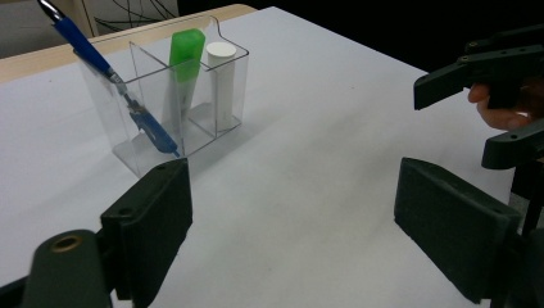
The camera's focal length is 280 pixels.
<question>How far is the spot at pixel (80, 114) from where the picture was taken? No need to be exact.</question>
<answer>roughly 0.29 metres</answer>
<question>Measure the straight-line distance from the spot at pixel (272, 182) to the spot at pixel (318, 273). No need to be exact.</question>
<answer>roughly 0.09 metres</answer>
<question>Range to the spot at pixel (244, 128)? No need to be exact.</question>
<answer>roughly 0.31 metres</answer>
<question>Depth reading at the spot at pixel (19, 14)? No need to be exact.</question>
<answer>roughly 1.69 metres</answer>
<question>Find the depth of the spot at pixel (205, 266). No need to be exact.</question>
<answer>roughly 0.20 metres</answer>
<question>distance camera the spot at pixel (508, 254)
No need to be exact.</question>
<answer>roughly 0.06 metres</answer>
<question>Report the depth value at the spot at pixel (272, 182). No need to be exact.</question>
<answer>roughly 0.27 metres</answer>
<question>Judging from the image, how far is the spot at pixel (244, 128) from the spot at pixel (80, 114)? No need to be exact.</question>
<answer>roughly 0.17 metres</answer>
